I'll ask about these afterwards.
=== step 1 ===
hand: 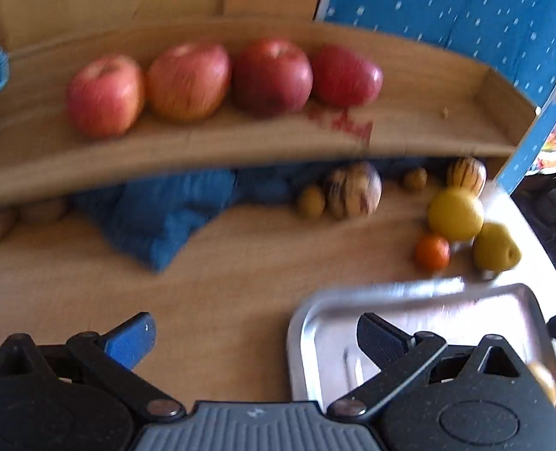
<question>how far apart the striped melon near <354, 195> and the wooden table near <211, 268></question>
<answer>Approximately 132 mm.</answer>
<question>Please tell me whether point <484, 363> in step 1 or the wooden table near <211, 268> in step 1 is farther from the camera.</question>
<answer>The wooden table near <211, 268> in step 1.</answer>
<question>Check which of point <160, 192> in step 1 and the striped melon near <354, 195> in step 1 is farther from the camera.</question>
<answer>The striped melon near <354, 195> in step 1.</answer>
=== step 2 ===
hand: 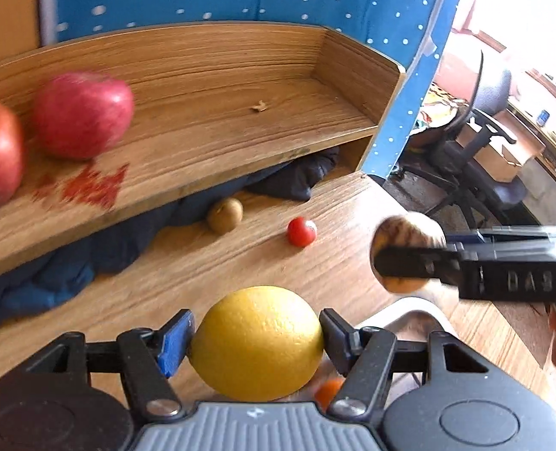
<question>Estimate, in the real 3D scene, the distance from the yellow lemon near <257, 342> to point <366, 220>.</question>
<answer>Approximately 230 mm.</answer>
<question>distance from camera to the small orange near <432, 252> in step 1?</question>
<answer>Approximately 261 mm.</answer>
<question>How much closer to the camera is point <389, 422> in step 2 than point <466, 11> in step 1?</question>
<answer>227 mm.</answer>
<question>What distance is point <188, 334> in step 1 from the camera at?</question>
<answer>Approximately 205 mm.</answer>
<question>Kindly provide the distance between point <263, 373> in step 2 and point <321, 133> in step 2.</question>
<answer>Approximately 217 mm.</answer>
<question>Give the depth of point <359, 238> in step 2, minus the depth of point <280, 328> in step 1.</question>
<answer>74 mm.</answer>
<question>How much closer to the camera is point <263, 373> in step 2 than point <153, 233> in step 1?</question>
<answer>116 mm.</answer>
